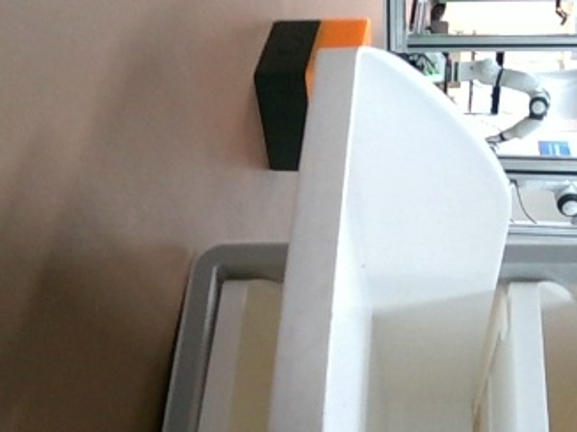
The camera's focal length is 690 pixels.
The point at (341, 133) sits 18.4 cm from the camera.
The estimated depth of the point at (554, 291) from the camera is 30.1 cm.
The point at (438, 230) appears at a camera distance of 25.4 cm.
